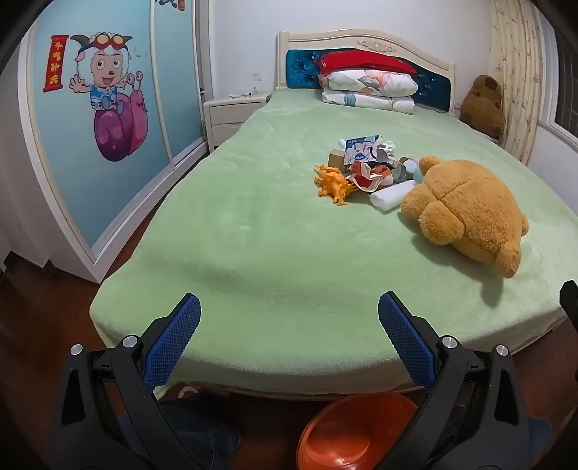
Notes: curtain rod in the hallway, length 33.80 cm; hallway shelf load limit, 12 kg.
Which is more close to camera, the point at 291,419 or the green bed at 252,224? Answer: The green bed at 252,224 is nearer the lens.
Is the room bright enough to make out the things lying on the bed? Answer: Yes, the room is well lit and the things on the bed can be seen clearly.
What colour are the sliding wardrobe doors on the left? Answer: The wardrobe doors are light blue.
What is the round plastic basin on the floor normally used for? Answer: Holding water for washing
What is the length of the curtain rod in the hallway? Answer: 33.80 cm
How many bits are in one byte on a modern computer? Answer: Eight bits
